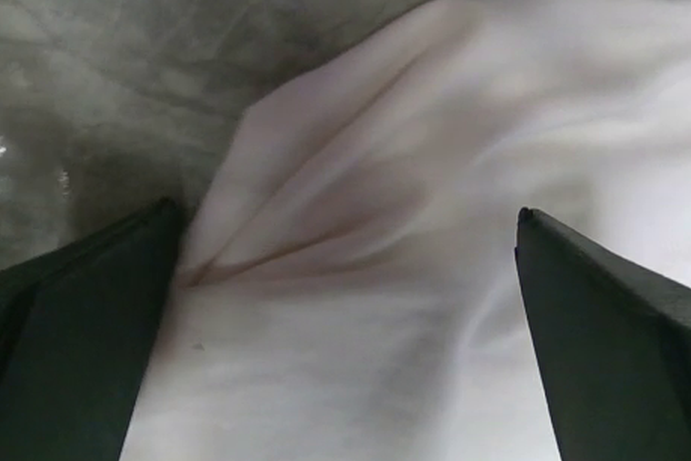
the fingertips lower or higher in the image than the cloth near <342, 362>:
higher
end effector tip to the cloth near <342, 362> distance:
0.05m
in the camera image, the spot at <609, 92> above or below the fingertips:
above
